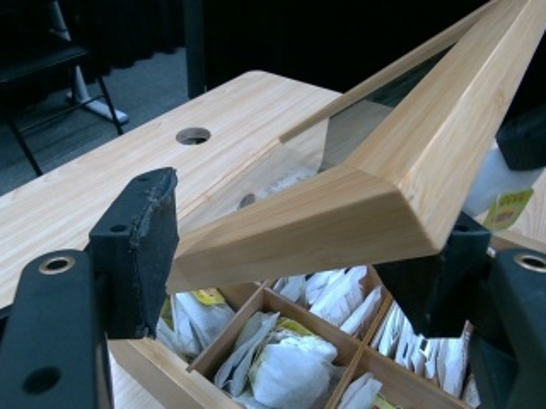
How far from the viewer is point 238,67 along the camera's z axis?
51.94 inches

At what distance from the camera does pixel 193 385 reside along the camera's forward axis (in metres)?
0.189

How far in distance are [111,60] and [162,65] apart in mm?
333

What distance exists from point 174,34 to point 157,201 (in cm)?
299.1

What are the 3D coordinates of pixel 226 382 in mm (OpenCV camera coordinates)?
(-26, 97, 200)

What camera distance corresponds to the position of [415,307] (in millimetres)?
90

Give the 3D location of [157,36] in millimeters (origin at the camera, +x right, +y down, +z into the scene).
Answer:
(-830, -1207, 2597)

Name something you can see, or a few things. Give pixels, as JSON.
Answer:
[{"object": "lid", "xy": [362, 205]}]

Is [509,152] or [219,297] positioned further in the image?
[219,297]

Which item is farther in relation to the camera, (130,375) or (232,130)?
(232,130)

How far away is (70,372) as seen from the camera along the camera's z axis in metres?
0.049

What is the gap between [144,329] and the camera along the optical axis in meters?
0.083

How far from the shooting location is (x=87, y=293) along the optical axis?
0.064 metres

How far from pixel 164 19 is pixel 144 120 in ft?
3.635

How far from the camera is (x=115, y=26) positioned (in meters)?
2.300

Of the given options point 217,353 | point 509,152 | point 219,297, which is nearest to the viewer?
point 509,152

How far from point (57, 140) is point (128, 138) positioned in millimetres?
1507

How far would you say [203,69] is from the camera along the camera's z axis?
4.682 feet
